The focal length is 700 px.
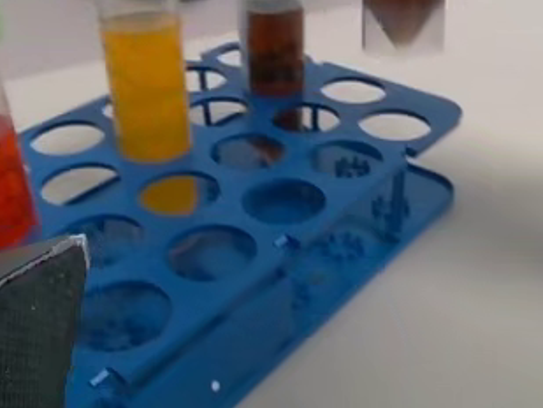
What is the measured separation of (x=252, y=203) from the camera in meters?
0.26

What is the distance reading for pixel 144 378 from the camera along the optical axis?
0.689 ft

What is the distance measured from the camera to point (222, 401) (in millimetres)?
221

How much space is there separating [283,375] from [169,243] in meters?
0.06

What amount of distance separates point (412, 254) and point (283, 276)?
0.06 meters

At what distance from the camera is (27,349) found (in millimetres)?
79

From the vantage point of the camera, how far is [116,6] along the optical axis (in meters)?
0.26

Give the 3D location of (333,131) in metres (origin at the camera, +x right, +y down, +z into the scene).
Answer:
(0.027, -0.031, 0.296)

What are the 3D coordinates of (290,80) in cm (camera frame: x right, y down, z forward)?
(1.0, -5.8, 32.7)

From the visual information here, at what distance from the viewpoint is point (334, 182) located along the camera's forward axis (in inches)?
10.37

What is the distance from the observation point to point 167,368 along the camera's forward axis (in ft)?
0.70

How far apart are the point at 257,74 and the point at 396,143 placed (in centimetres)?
7.8

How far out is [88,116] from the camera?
32.0cm

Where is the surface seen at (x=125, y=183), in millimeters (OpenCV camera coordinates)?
(-55, -8, 269)

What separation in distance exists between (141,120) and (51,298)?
0.20 meters

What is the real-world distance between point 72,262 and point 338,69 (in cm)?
26.3

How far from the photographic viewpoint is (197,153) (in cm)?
28.6

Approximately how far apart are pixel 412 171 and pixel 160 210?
0.411 feet
